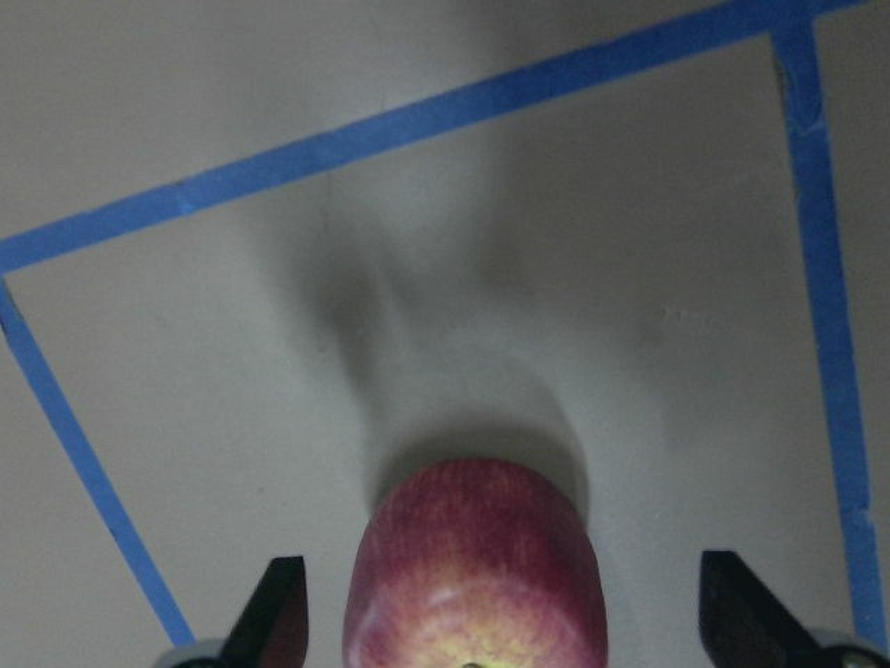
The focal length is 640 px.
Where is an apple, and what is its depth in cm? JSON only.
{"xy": [477, 576], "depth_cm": 15.2}
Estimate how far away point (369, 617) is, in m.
0.159
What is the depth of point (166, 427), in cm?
20.5
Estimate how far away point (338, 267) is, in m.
0.184
